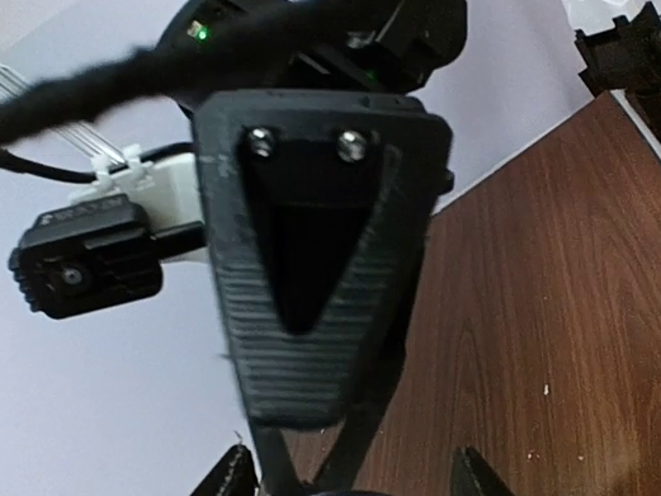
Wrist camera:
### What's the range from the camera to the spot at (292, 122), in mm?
91 mm.

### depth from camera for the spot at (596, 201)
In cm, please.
40.0 cm.

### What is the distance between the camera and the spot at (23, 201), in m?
0.665 m.

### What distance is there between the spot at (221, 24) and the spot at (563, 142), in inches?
19.2 in.

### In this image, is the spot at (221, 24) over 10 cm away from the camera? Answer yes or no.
Yes.

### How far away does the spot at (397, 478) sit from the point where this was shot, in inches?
16.2 in.

